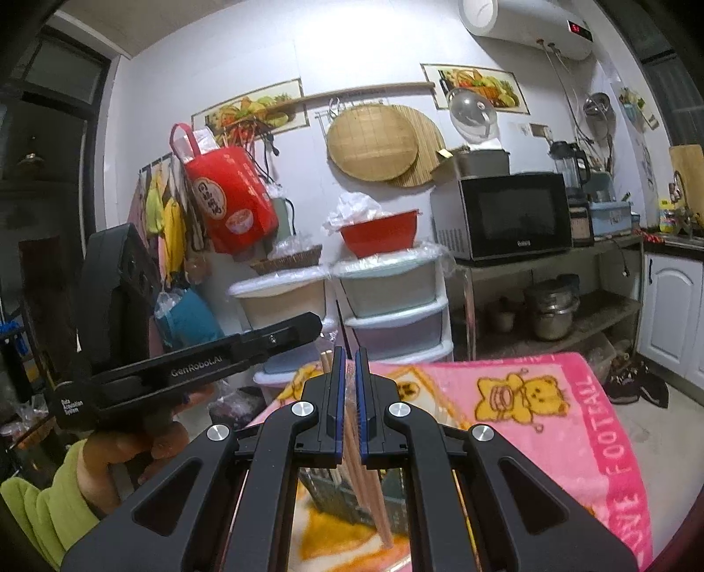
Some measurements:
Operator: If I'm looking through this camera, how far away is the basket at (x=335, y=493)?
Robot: Close to 27.2 centimetres.
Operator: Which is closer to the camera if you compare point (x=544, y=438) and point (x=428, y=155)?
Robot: Point (x=544, y=438) is nearer the lens.
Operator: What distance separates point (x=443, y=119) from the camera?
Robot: It's 103.1 centimetres away.
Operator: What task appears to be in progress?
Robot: A person appears to be using a hand-held gripper to handle thin sticks, possibly chopsticks, at a holder.
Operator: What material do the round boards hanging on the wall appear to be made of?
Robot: Wood or bamboo
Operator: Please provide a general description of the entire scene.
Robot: The photo shows a cluttered domestic kitchen with white walls, where a microwave stands on a counter beside stacked plastic storage bins, and bags and cloths hang on the left. In the foreground, a surface is covered with a pink blanket bearing a yellow bear design, and a holder containing sticks rests on it. A person in a green sleeve holds a black gripper device, whose jaws extend into the view.
